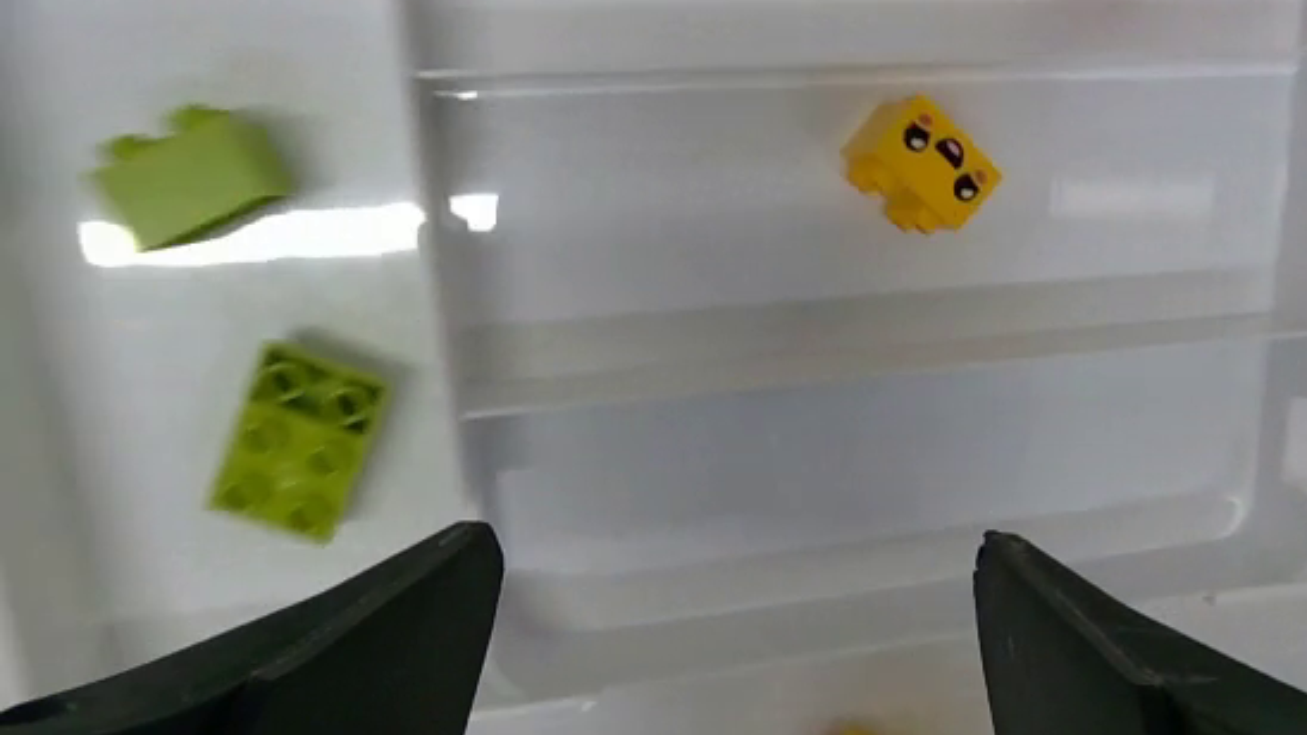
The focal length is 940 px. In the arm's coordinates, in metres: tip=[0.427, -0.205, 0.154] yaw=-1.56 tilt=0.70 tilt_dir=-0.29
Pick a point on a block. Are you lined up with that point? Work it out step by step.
Block: at (311, 416)
Spot straight below the gripper: (635, 404)
Error right in the picture ≈ -0.085 m
Error up in the picture ≈ 0.003 m
Picture right, in the arm's axes = (cos(yaw), sin(yaw)) = (cos(-1.56), sin(-1.56)) = (0.011, -1.000)
Picture up, in the arm's axes = (-sin(yaw), cos(yaw)) = (1.000, 0.011)
Move = error right × picture right + error up × picture up = -0.085 × (0.011, -1.000) + 0.003 × (1.000, 0.011) = (0.002, 0.085) m
Target = tip + move = (0.427, -0.205) + (0.002, 0.085) = (0.429, -0.120) m
Length of the move = √(0.002² + 0.085²) = 0.085 m
Lined up (within 0.02 m)? 0.085 ≥ 0.02, so no
